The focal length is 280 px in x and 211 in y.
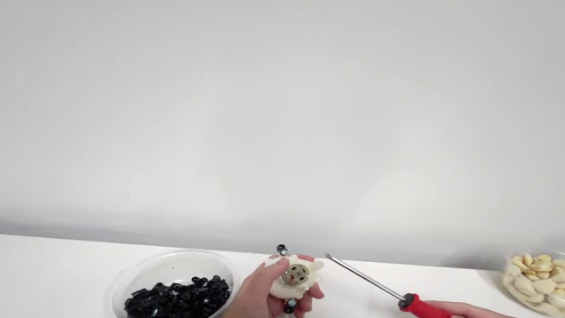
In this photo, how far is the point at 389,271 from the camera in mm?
402

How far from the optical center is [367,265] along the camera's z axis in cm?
41.3

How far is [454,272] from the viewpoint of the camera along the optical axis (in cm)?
40.2

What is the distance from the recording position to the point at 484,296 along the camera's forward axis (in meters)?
0.351

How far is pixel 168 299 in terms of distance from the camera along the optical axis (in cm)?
30.2

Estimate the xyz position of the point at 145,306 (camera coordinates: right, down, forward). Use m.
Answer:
(-0.156, 0.221, 0.290)

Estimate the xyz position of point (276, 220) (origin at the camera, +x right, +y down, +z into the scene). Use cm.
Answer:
(-1.1, 14.2, 46.9)

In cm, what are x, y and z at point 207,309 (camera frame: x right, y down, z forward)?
(-8.9, 23.6, 30.0)

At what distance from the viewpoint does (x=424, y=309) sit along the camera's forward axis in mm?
241

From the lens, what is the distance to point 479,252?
1.595ft

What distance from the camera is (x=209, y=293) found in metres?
0.309

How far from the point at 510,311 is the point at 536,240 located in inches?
9.75

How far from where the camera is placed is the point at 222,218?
48.1cm
